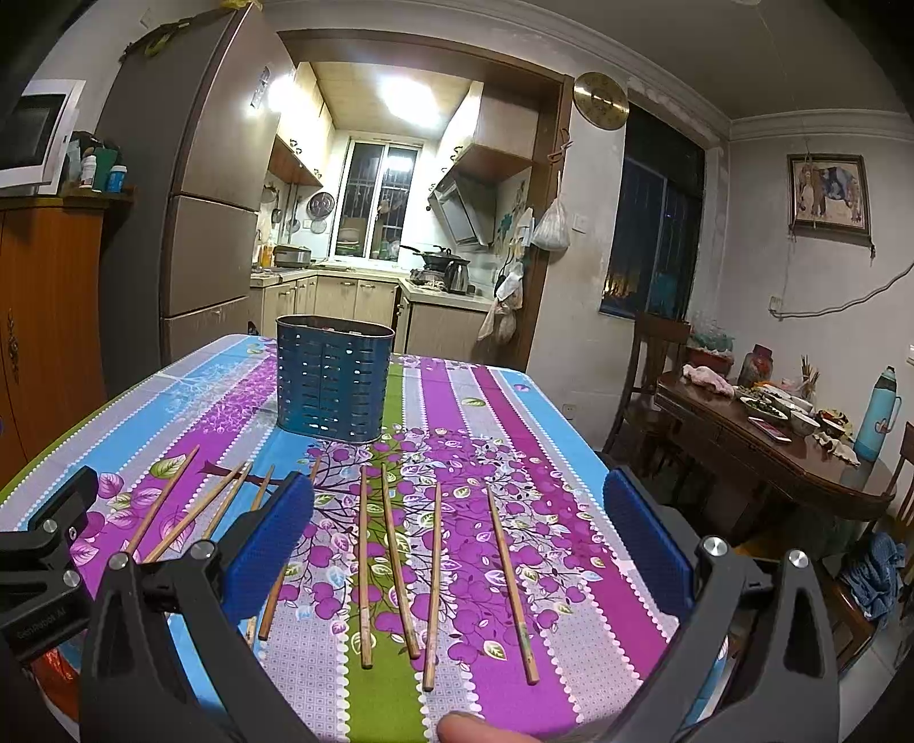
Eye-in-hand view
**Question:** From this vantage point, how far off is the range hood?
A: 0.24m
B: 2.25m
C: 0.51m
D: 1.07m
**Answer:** B

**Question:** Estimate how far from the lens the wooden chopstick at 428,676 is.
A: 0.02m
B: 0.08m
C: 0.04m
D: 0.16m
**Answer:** D

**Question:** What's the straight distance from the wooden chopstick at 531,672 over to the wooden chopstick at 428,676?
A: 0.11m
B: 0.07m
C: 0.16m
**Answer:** B

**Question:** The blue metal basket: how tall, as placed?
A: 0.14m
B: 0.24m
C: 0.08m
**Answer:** A

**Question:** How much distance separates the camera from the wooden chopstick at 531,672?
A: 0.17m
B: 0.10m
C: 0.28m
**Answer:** A

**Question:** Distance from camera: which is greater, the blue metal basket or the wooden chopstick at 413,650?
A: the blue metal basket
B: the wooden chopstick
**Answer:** A

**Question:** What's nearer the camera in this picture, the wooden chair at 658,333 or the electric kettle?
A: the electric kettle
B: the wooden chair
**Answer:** B

